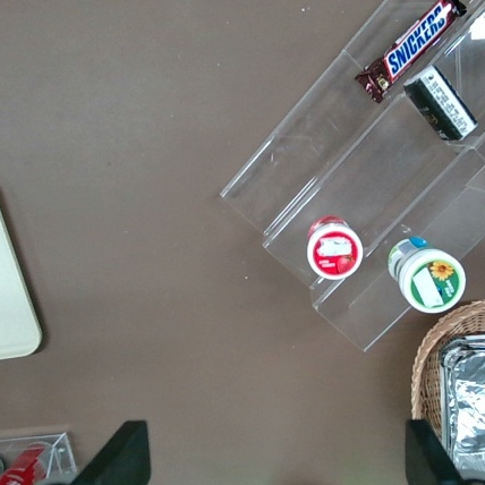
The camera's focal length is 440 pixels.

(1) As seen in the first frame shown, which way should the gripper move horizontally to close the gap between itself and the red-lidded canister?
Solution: Right
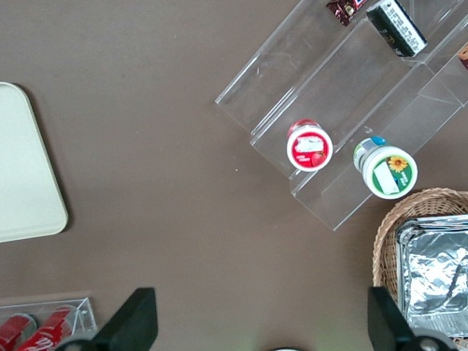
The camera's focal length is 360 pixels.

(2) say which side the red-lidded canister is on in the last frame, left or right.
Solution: Right
